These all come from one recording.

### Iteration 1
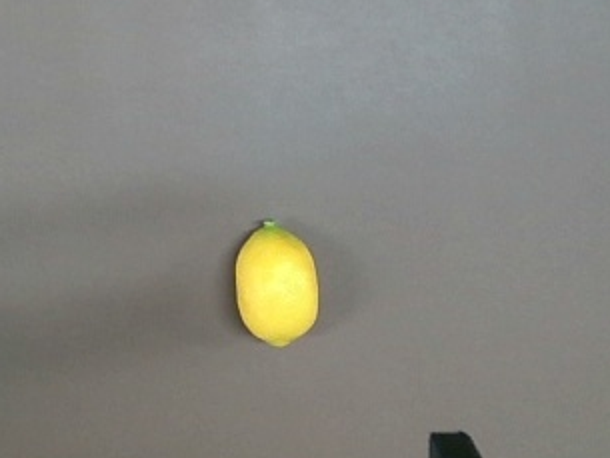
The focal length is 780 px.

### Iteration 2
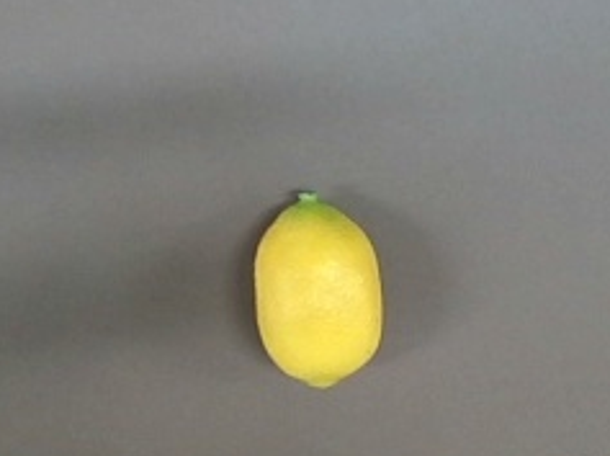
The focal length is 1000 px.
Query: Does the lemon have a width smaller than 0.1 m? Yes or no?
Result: yes
